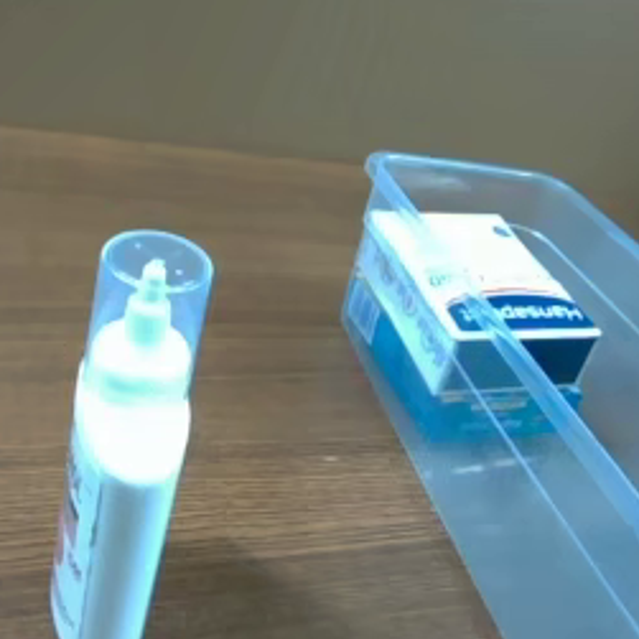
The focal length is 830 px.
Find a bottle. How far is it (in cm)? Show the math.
Pixel: (131, 418)
Opposite edges: (72, 444), (181, 461)
Size in the image = √((181 − 72)² + (461 − 444)²) = 110 px
Real size ≈ 2.9 cm
Depth = focal length × real size / size in the image = 830 × 2.9 / 110 = 21.9 cm
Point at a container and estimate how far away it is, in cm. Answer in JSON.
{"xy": [576, 505], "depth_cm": 27.2}
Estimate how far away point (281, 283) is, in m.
0.498
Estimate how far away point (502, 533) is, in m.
0.314
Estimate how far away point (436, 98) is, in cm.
67.7
